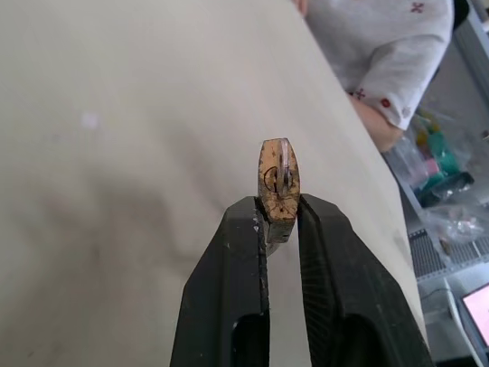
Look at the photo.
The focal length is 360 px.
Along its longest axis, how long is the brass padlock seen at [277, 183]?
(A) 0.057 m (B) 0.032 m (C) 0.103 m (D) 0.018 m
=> (B)
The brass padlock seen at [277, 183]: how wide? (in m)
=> 0.011 m.
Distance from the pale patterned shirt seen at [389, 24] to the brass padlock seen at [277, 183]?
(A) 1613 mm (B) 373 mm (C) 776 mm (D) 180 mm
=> (C)
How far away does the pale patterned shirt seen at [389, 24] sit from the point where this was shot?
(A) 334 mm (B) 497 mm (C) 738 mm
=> (C)
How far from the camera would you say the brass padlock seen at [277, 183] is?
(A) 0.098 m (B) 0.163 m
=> (A)
